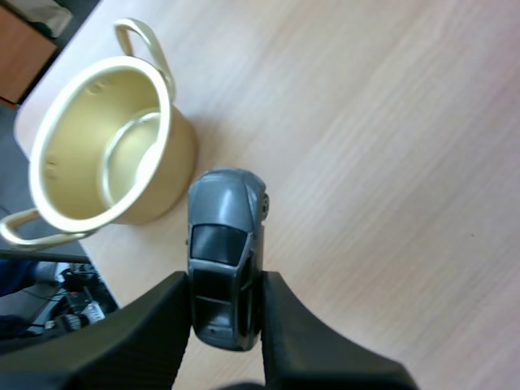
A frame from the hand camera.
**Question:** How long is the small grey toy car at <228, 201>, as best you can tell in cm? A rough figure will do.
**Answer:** 6

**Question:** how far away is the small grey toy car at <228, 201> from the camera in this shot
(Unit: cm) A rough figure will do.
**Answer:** 10

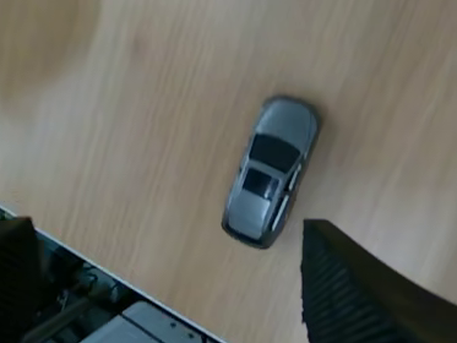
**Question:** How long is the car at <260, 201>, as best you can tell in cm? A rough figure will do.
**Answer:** 7

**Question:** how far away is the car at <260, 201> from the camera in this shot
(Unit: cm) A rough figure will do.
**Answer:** 20

